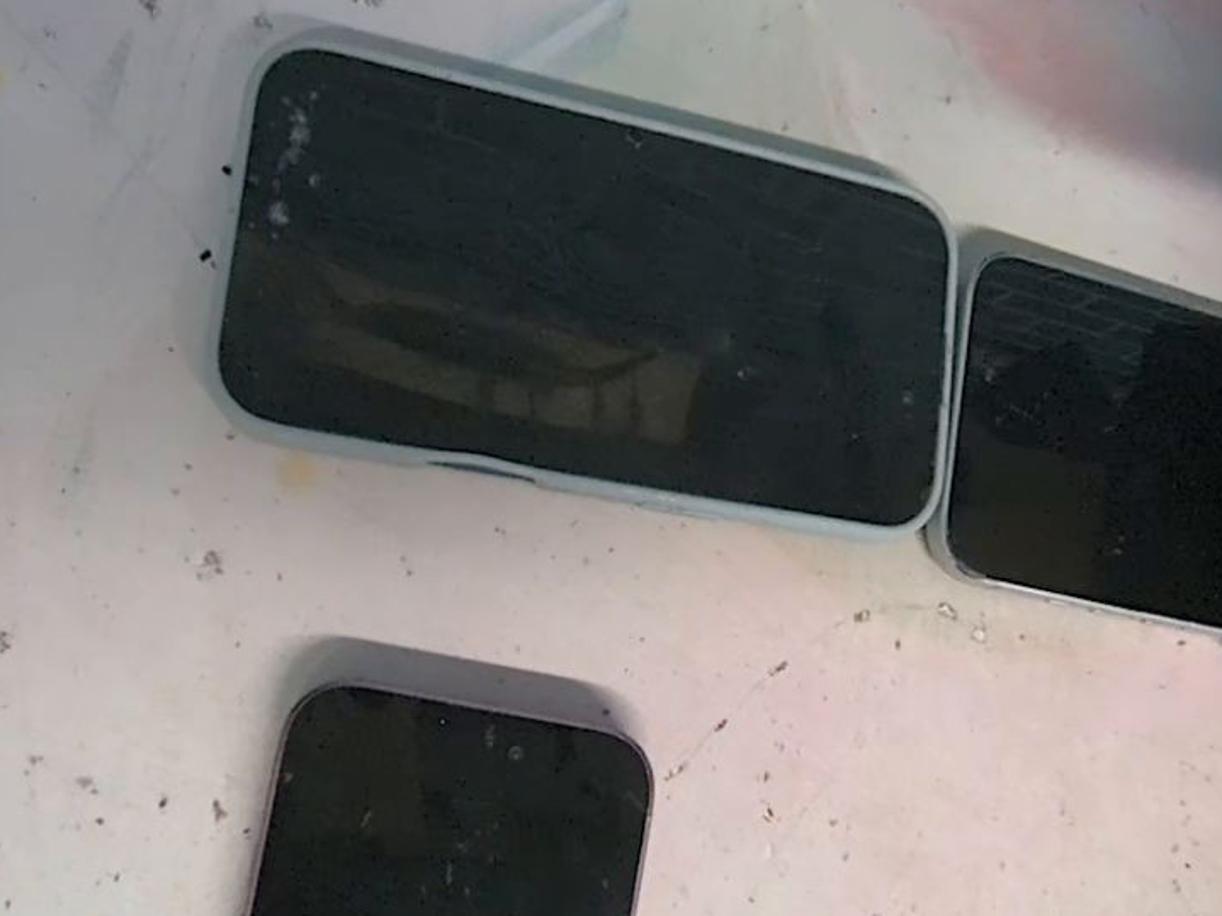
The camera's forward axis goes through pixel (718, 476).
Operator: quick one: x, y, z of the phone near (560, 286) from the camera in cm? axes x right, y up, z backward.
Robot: [-2.5, 5.6, -23.1]
